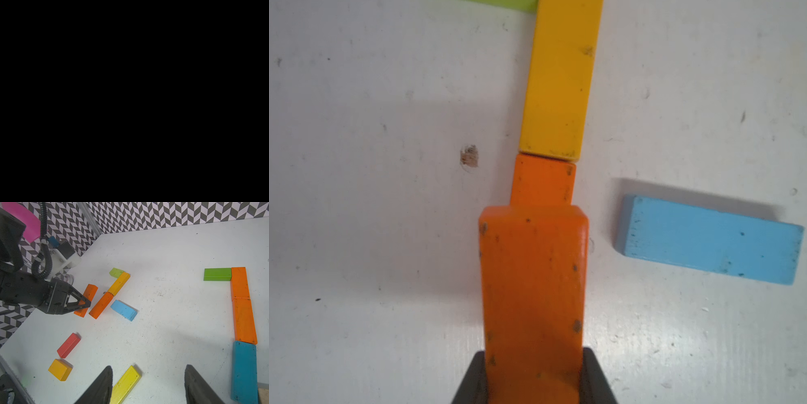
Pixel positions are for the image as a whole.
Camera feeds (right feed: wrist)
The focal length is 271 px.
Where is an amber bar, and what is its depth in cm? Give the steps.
Pixel: (563, 48)
Opposite edges: (533, 44), (595, 54)
Span in pixels = sqrt((595 - 533)**2 + (54 - 44)**2) = 63 px
True span ~ 2.8 cm
Depth = focal length * true span / span in pixels = 271 * 2.8 / 63 = 12.0 cm
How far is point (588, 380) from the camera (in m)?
0.068
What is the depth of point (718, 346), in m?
0.147
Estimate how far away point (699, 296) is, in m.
0.145
